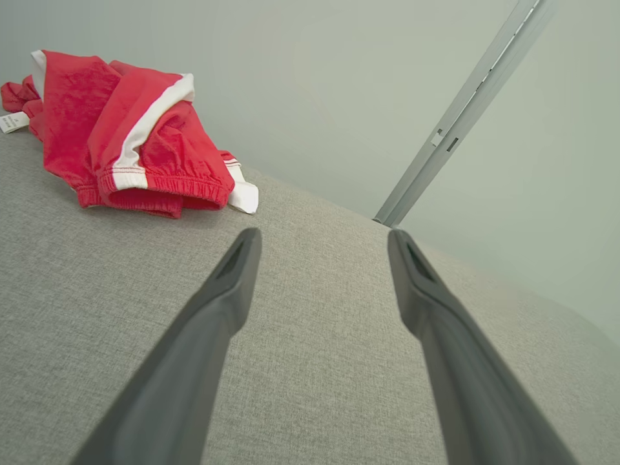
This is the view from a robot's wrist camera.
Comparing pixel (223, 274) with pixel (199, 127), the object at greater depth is pixel (199, 127).
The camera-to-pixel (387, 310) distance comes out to 320 mm.
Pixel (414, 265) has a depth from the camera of 92 mm.
